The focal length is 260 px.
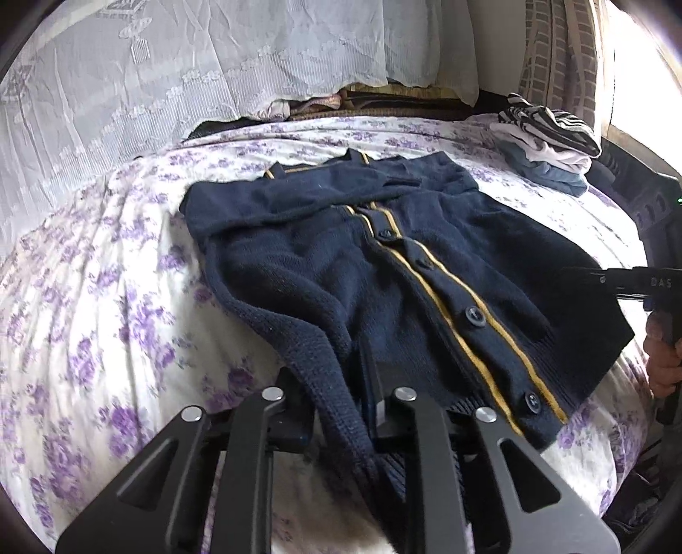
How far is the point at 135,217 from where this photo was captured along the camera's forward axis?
0.274m

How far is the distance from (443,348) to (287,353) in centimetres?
8.6

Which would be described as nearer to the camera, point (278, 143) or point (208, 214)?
point (208, 214)

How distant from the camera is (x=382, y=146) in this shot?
0.455 metres

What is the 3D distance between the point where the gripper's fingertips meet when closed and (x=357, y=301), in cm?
4.6

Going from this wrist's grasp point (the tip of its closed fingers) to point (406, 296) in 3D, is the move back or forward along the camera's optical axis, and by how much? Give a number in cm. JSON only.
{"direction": "forward", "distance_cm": 3.4}

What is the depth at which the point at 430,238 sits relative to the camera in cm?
21.6

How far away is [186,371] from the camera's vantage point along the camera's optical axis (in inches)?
5.83

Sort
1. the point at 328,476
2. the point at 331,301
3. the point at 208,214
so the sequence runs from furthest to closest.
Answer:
the point at 208,214 > the point at 331,301 > the point at 328,476

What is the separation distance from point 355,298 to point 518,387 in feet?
0.381

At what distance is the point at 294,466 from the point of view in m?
0.110

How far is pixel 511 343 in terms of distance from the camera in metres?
0.130

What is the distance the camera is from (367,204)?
27.8 cm

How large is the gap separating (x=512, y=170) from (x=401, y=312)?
1.653 feet

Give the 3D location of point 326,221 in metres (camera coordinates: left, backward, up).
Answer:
(0.010, -0.245, 0.056)

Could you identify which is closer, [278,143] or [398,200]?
[398,200]

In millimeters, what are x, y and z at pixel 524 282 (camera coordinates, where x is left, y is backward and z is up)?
(-156, -179, -1)

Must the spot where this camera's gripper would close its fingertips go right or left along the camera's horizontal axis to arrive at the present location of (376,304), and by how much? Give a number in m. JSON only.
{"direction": "right", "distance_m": 0.025}

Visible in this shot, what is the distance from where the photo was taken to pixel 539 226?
20.6 centimetres

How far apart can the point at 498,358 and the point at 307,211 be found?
0.696 feet

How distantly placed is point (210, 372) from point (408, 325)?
13.0 cm

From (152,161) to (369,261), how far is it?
0.559 m

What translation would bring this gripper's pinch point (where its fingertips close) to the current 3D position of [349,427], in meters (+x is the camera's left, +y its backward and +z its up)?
(-0.004, 0.058, -0.011)

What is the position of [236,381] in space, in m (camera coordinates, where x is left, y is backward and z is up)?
(0.064, -0.150, -0.064)

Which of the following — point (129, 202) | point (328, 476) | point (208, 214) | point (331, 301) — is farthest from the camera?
point (129, 202)

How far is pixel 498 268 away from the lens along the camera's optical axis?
0.198m
